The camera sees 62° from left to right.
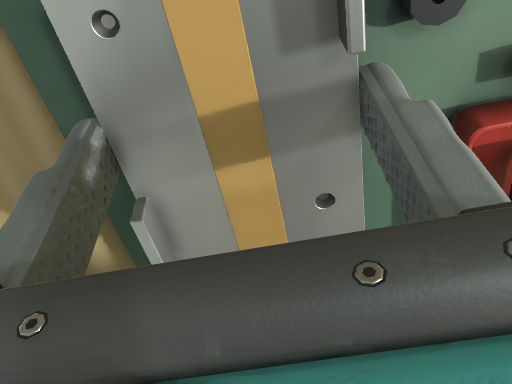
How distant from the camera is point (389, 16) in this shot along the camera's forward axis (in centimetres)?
20.7

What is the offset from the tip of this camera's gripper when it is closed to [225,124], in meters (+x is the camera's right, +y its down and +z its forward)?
(-0.002, 0.004, -0.006)

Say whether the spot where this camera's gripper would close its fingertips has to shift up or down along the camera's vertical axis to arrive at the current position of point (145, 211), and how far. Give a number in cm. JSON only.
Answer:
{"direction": "down", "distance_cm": 3.3}

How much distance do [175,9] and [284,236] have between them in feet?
0.317

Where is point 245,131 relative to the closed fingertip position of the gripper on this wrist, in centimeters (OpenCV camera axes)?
(0.5, 0.6, -0.4)

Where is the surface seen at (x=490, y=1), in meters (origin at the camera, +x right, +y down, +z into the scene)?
(0.112, -0.091, 0.205)

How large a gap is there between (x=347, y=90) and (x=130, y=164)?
7.9cm

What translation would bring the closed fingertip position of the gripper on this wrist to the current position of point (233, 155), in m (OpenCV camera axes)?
(0.000, 0.013, 0.002)

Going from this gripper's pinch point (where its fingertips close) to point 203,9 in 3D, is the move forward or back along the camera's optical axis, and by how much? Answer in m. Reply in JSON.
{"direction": "back", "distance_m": 0.030}

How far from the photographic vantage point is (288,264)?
0.211 ft

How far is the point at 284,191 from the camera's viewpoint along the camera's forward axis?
0.537ft

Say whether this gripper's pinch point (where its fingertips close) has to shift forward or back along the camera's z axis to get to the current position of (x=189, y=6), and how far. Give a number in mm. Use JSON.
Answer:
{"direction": "back", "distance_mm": 30}

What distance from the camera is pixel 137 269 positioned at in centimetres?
6.9

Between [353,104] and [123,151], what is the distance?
0.080 m

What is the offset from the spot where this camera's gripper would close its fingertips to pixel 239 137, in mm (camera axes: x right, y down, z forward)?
(3, 8, -3)

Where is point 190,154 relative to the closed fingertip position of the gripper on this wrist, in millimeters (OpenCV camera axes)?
(-15, 13, 1)

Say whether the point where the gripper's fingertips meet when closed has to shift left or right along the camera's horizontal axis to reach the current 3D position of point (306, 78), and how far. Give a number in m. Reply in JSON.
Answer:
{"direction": "right", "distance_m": 0.024}

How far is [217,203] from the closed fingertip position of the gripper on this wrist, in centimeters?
3.5

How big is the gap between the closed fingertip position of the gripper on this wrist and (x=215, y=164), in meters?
0.018

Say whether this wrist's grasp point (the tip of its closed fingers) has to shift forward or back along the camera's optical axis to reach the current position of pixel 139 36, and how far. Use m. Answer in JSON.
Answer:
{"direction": "back", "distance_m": 0.025}
